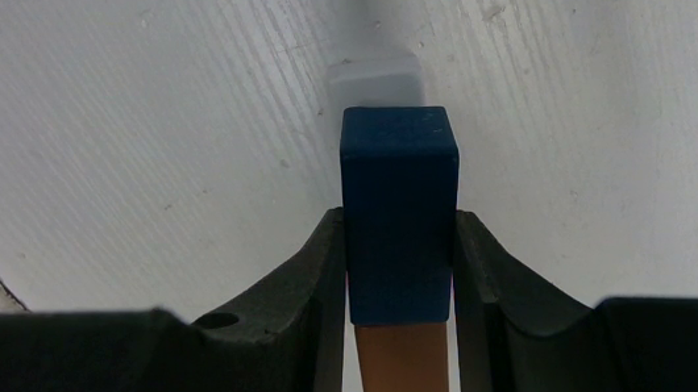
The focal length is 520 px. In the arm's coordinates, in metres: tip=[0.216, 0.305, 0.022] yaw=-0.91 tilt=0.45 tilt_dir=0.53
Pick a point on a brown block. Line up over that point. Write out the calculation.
Brown block: pixel (402, 358)
Going straight down, the gripper lands at: (406, 208)
Offset right in the image ≈ -0.002 m
Offset up in the image ≈ -0.044 m
Image right, in the arm's axes = (cos(yaw), sin(yaw)) = (cos(-0.91), sin(-0.91)) = (0.614, -0.790)
Image up, in the arm's axes = (-sin(yaw), cos(yaw)) = (0.790, 0.614)
Move = offset right × image right + offset up × image up = -0.002 × (0.614, -0.790) + (-0.044) × (0.790, 0.614) = (-0.036, -0.025) m
Target = tip + move = (0.216, 0.305) + (-0.036, -0.025) = (0.180, 0.280) m
Length of the move = √((-0.036)² + (-0.025)²) = 0.044 m
Lined up already (within 0.02 m)? 0.044 ≥ 0.02, so no
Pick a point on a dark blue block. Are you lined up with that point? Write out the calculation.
Dark blue block: pixel (398, 150)
Going straight down, the gripper lands at: (406, 208)
Offset right in the image ≈ -0.002 m
Offset up in the image ≈ 0.023 m
Image right, in the arm's axes = (cos(yaw), sin(yaw)) = (cos(-0.91), sin(-0.91)) = (0.614, -0.790)
Image up, in the arm's axes = (-sin(yaw), cos(yaw)) = (0.790, 0.614)
Move = offset right × image right + offset up × image up = -0.002 × (0.614, -0.790) + 0.023 × (0.790, 0.614) = (0.017, 0.016) m
Target = tip + move = (0.216, 0.305) + (0.017, 0.016) = (0.233, 0.321) m
Length of the move = √(0.017² + 0.016²) = 0.023 m
Lined up (within 0.02 m)? 0.023 ≥ 0.02, so no
